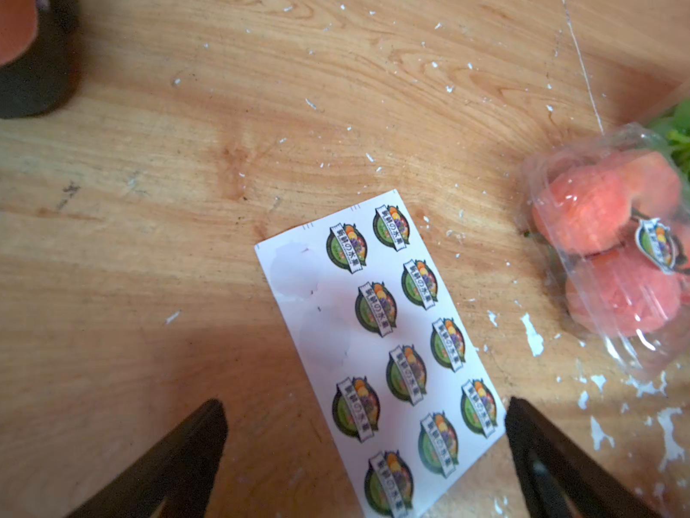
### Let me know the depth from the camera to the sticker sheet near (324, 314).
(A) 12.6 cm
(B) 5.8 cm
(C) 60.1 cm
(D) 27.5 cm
A

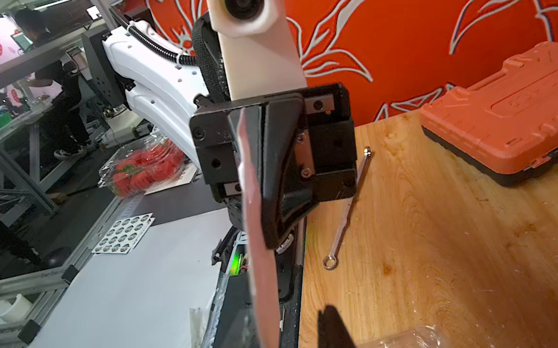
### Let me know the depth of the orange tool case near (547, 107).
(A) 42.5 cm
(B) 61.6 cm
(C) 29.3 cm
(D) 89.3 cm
A

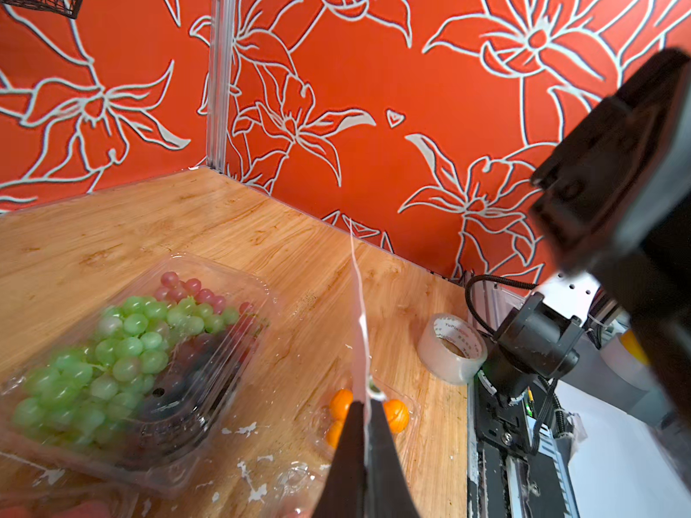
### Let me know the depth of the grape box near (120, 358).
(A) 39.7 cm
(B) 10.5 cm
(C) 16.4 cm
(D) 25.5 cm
D

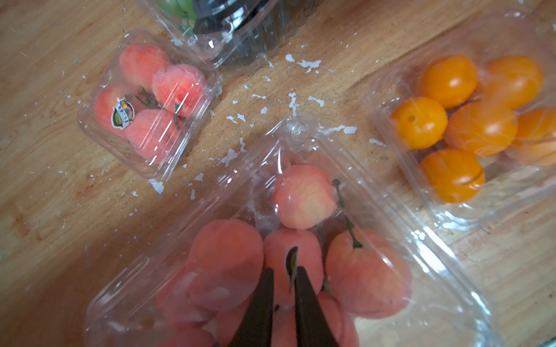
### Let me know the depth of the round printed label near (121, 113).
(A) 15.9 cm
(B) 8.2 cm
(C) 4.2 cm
A

